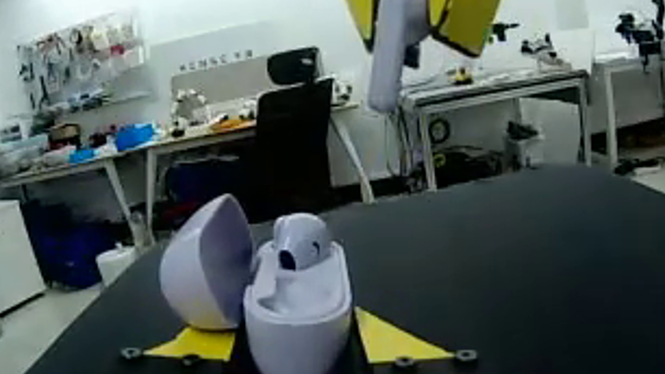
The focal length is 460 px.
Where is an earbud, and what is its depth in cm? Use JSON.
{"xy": [300, 233], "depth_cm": 11.3}
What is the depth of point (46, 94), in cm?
319.2
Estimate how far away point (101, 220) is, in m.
2.94
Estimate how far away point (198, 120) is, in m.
3.03
